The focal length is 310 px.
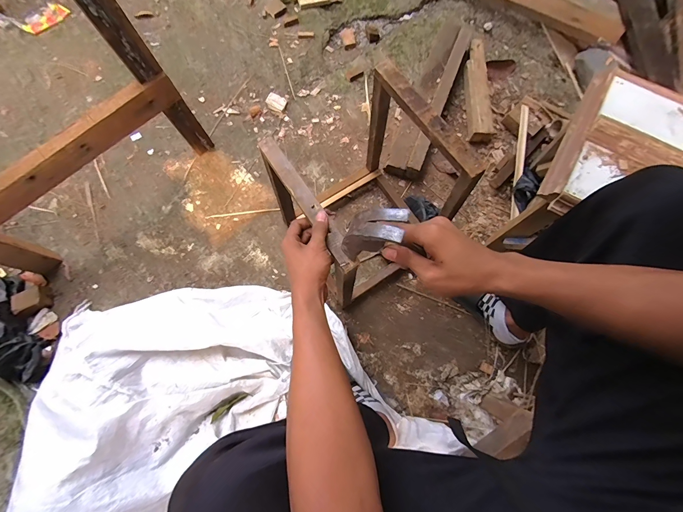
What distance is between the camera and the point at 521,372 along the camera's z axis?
2.501 feet

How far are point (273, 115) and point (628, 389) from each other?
3.298ft

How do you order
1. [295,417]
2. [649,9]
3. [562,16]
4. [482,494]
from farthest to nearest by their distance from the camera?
1. [562,16]
2. [649,9]
3. [482,494]
4. [295,417]

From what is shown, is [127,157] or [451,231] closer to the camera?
[451,231]

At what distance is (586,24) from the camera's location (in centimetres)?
94.7

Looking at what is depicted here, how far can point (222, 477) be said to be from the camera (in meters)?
0.287

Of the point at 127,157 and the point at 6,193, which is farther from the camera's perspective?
the point at 127,157

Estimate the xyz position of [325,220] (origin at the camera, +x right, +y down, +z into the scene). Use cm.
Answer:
(-2.3, -5.2, 45.2)

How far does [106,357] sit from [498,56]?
1.358 meters

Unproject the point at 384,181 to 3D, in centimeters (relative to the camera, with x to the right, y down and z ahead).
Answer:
(11.8, -20.6, 85.9)

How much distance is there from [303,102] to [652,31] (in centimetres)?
104.6

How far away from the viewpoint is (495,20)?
1032 millimetres

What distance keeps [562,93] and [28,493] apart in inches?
61.30

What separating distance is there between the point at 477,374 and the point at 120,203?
3.520 feet

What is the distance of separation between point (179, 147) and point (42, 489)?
2.731 feet

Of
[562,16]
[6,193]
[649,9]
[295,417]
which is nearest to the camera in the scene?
[295,417]

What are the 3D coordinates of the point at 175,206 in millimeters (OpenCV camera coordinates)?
(-473, -140, 880)

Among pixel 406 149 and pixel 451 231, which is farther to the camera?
pixel 406 149

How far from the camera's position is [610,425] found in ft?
1.225

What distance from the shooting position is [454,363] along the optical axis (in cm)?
76.5

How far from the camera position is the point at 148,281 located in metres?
0.817

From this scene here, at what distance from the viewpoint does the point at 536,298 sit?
1.066ft

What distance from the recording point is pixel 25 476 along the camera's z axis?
1.664 feet
